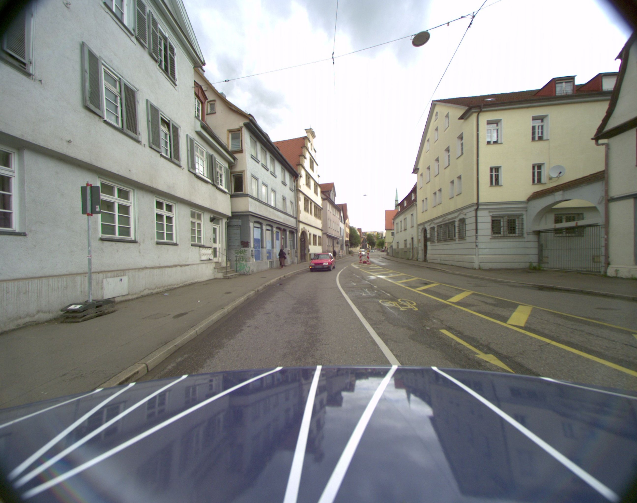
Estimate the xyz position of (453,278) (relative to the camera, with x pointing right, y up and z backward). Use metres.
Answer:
(7.90, -1.43, -13.22)

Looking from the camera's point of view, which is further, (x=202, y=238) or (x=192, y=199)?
(x=202, y=238)

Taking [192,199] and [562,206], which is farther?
[562,206]

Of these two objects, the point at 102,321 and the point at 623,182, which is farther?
the point at 623,182

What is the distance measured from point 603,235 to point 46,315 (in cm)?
2014

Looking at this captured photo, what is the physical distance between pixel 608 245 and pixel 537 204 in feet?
16.0

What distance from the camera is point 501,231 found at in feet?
49.5

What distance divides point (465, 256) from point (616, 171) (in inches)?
320

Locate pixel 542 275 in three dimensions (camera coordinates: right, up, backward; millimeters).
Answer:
(12568, -1202, -12605)

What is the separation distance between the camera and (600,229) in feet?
35.0

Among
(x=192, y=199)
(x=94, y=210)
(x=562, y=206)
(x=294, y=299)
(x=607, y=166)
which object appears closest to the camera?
(x=94, y=210)

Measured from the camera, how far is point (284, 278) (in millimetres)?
13724

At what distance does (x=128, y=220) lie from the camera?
6.87 m

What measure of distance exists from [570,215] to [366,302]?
1697 cm

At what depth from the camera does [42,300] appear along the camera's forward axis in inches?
180

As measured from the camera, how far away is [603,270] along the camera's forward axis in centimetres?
1059

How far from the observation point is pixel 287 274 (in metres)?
15.2

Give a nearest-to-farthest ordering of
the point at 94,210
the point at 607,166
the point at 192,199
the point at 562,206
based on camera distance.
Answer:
the point at 94,210, the point at 192,199, the point at 607,166, the point at 562,206

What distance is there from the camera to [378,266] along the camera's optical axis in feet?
73.4

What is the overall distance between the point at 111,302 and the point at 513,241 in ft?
68.3

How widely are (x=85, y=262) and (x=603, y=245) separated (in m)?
19.6

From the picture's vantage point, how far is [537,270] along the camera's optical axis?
14229 millimetres

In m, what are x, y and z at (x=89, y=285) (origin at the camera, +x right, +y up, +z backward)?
(-5.36, -0.72, -5.20)
